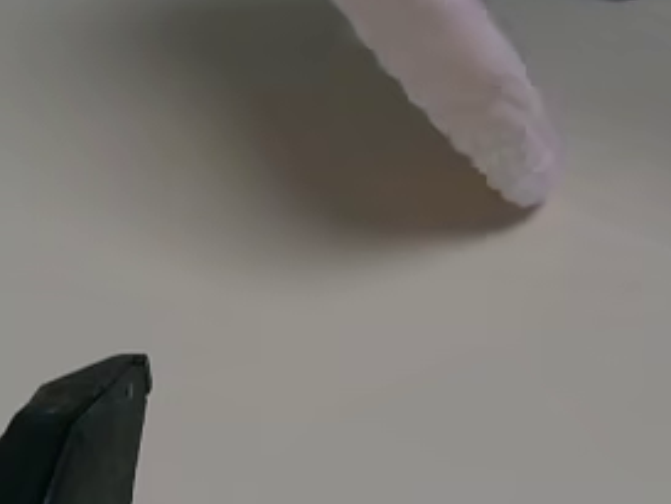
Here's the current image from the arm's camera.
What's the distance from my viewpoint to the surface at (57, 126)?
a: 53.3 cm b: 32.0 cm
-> b
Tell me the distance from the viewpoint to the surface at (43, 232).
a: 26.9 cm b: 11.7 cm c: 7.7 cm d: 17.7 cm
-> a
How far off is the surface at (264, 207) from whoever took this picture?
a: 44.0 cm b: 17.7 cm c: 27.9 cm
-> c
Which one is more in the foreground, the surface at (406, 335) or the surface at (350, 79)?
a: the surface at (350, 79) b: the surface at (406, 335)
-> b
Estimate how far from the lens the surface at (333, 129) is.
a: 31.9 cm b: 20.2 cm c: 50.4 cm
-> a
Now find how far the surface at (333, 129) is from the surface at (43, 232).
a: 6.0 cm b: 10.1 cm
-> b
